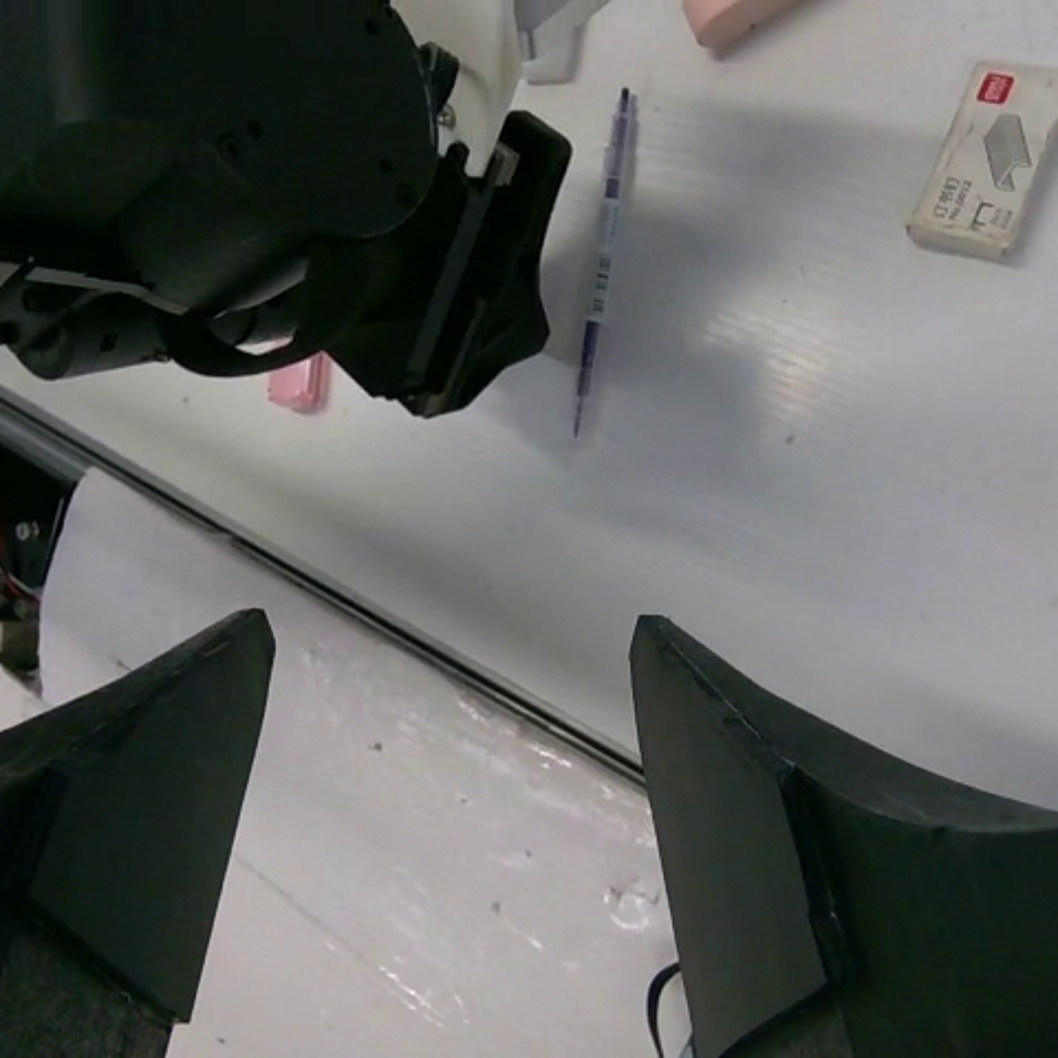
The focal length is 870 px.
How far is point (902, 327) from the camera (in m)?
0.298
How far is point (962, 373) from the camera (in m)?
0.290
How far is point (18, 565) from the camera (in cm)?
51.6
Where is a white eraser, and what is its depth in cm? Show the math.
Position in the image: (977, 192)
Edge pixels: (946, 139), (1038, 176)
Size in pixels = √((1038 − 946)² + (176 − 139)²) = 99 px
True size ≈ 3.0 cm
Distance from the camera = focal length × true size / size in pixels = 870 × 3.0 / 99 = 26.4 cm
